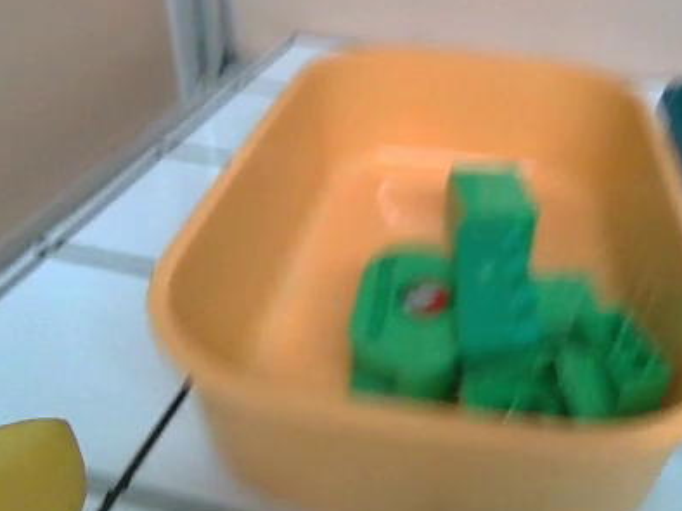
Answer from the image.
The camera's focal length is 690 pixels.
Identify the one nearer the gripper fingertips: the bricks seen at x=490, y=265 or the orange tray seen at x=430, y=473.
orange tray

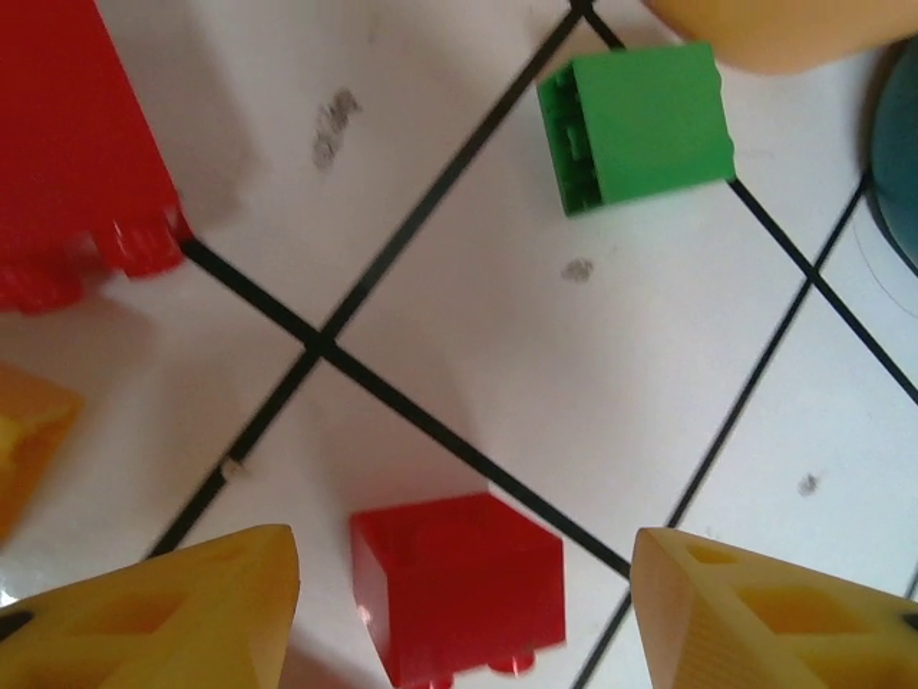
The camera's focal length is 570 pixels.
Identify the one nearer the gripper fingertips: the small red lego seen at x=456, y=583 or the green lego seen at x=641, y=125.
small red lego

